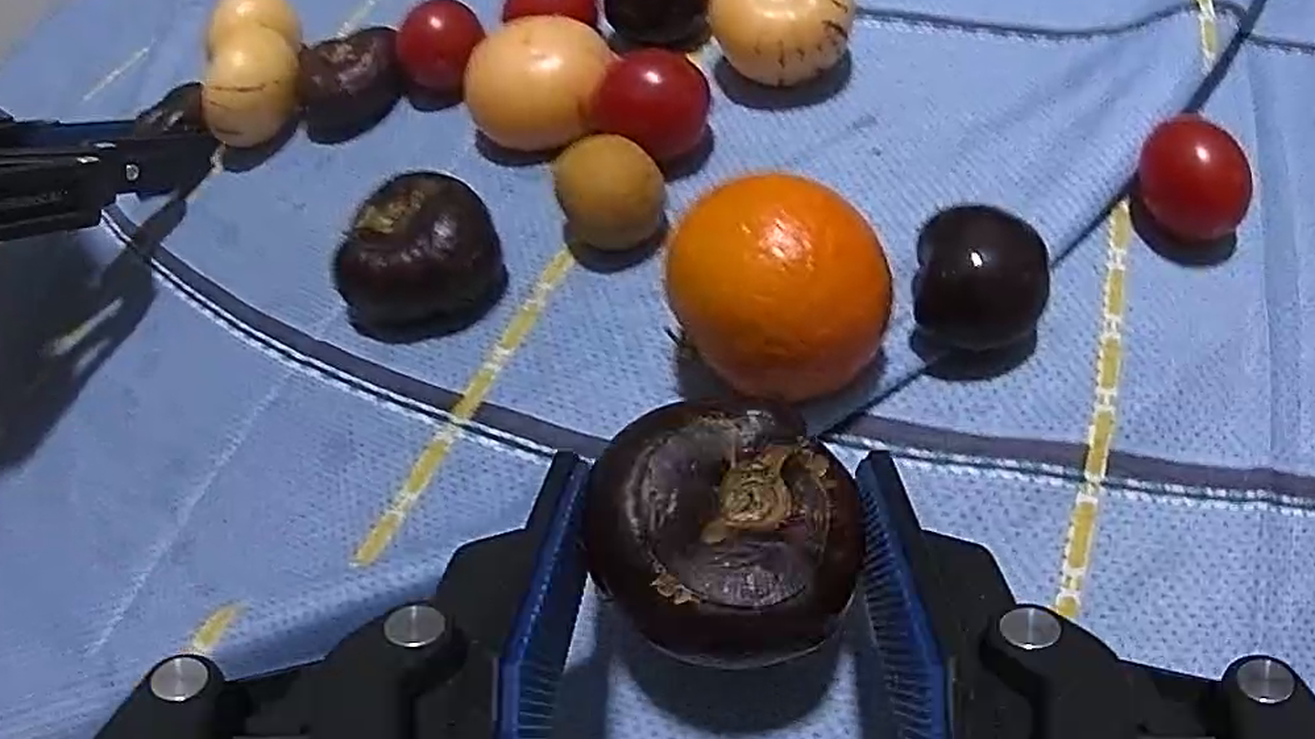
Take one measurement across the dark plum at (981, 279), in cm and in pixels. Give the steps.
Real size ~ 3.1 cm
Opposite edges: (981, 204), (981, 357)
Apparent size = 357 - 204 = 153 px
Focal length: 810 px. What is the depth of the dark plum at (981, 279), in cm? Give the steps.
Distance from the camera = focal length * real size / apparent size = 810 * 3.1 / 153 = 16.4 cm
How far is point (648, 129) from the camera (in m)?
0.202
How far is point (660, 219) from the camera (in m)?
0.205
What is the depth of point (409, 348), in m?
0.189
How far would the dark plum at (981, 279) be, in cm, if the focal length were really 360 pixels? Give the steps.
Distance from the camera = focal length * real size / apparent size = 360 * 3.1 / 153 = 7.3 cm
